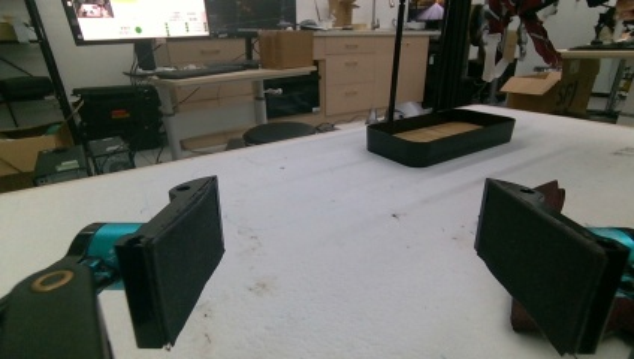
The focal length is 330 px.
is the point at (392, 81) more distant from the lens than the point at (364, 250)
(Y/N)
Y
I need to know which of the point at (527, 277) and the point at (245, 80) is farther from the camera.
the point at (245, 80)
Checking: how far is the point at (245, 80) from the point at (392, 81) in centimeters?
116.8 centimeters
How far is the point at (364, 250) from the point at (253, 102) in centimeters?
193.6 centimeters
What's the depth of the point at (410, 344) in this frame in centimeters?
15.6 centimeters
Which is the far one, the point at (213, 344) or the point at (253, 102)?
the point at (253, 102)
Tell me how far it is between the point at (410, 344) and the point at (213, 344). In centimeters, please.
9.6 centimeters
